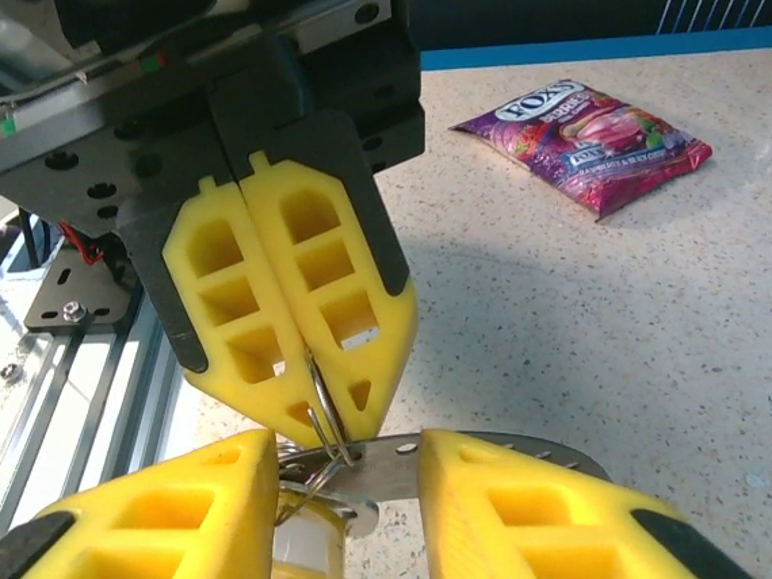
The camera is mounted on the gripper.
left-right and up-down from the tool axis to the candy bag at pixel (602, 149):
0.197 metres to the right, 0.031 metres down
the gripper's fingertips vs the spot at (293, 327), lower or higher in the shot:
lower
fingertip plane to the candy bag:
0.333 metres
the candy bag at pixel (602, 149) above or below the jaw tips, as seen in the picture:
above
